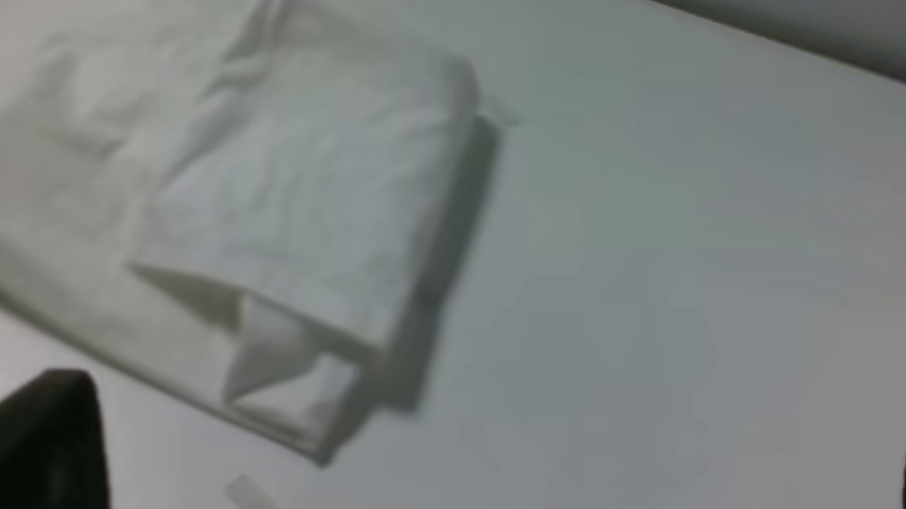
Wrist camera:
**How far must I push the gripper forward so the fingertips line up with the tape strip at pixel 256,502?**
240 mm

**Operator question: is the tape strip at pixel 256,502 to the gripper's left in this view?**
Yes

